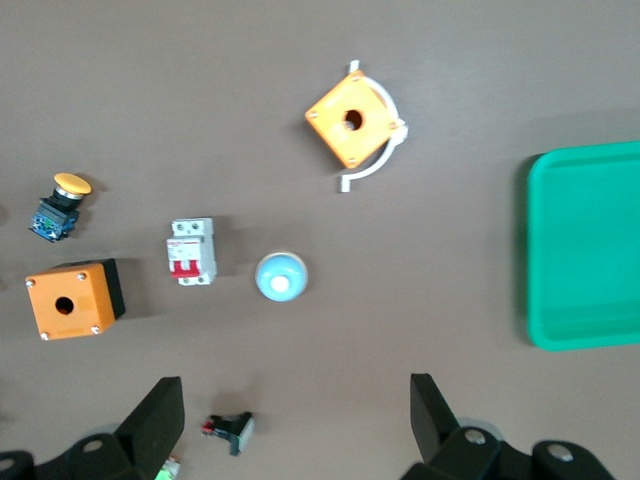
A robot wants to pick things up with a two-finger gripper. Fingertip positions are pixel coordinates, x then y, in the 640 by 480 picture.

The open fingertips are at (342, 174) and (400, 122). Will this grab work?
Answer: Yes

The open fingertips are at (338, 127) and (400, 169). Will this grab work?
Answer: No

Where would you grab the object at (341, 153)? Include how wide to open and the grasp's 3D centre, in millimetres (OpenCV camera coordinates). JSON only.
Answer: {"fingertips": [[320, 149], [381, 97]], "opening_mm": 90, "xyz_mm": [32, -135, 441]}

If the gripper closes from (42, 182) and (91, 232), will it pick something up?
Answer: Yes

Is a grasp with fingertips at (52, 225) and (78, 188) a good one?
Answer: No

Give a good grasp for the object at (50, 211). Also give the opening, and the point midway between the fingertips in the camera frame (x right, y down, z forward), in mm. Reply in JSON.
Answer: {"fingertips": [[43, 193], [86, 219]], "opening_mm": 59, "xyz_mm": [-317, -43, 473]}

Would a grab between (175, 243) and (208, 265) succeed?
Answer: No

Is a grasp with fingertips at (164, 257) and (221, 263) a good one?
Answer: Yes

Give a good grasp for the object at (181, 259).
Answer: [[192, 215], [193, 289]]

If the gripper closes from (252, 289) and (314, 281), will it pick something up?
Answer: Yes

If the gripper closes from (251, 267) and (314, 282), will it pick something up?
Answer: Yes

